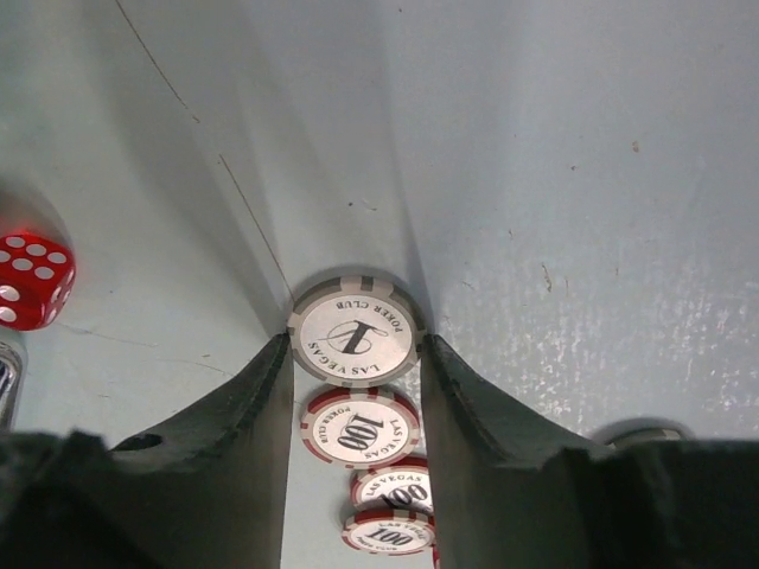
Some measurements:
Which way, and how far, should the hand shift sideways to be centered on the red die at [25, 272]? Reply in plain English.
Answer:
Best guess: 3.1 inches left.
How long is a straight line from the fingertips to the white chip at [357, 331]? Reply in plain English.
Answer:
Approximately 0.4 inches.
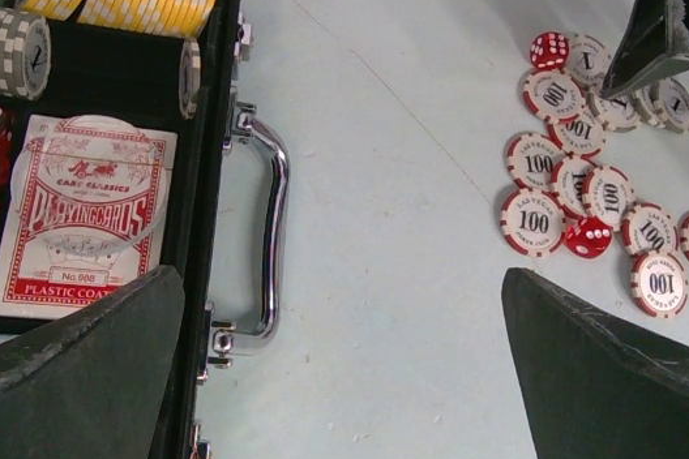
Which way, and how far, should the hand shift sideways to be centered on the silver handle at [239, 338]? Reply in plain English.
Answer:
Best guess: 1.8 inches left.
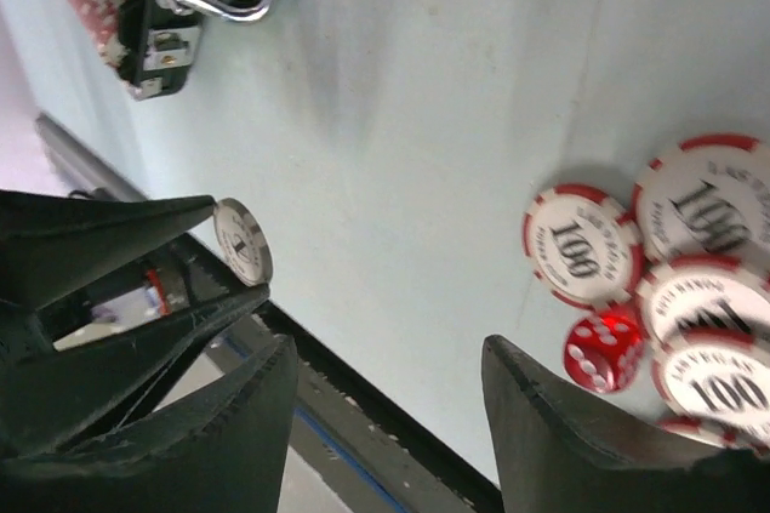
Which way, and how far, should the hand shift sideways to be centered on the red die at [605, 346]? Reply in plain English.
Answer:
Best guess: 2.5 inches right.
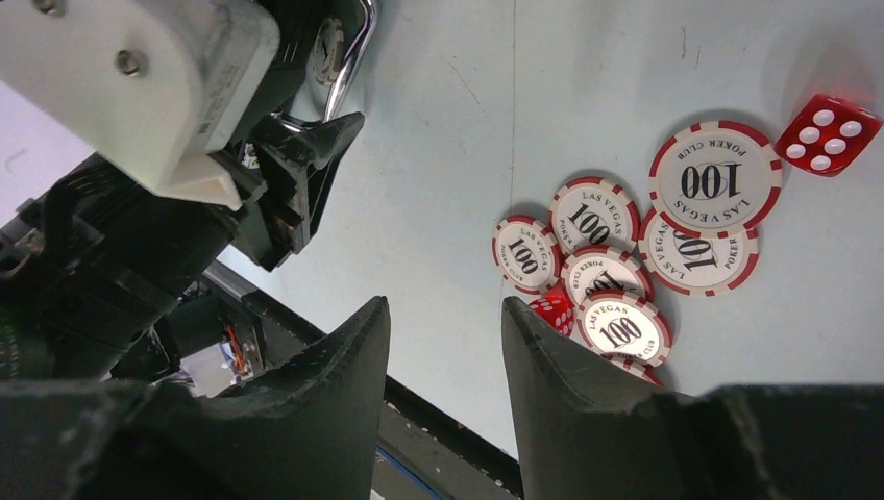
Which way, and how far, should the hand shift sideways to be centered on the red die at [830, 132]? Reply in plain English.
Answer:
Best guess: 4.0 inches right.
